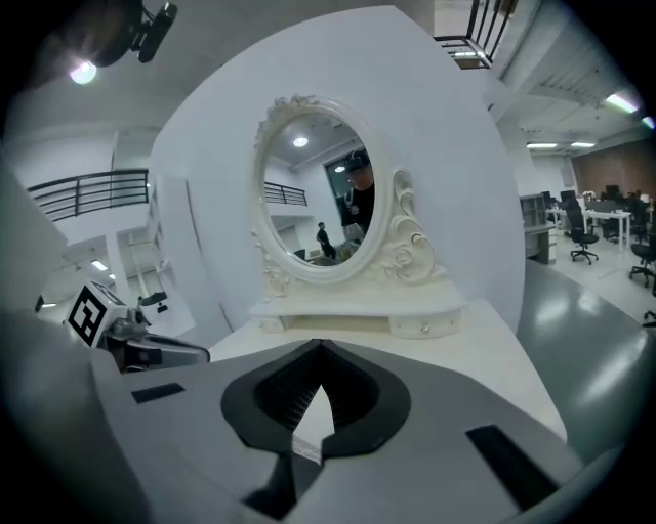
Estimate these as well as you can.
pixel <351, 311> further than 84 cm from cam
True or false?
false
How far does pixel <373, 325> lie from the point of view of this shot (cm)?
Roughly 44.4 cm.
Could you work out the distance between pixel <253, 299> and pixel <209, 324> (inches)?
They're about 21.4 in apart.
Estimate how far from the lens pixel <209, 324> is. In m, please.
I'd say 0.967 m.
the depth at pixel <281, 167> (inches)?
Roughly 21.1 in from the viewpoint.
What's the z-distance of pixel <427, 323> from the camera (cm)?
30.1 cm from the camera.
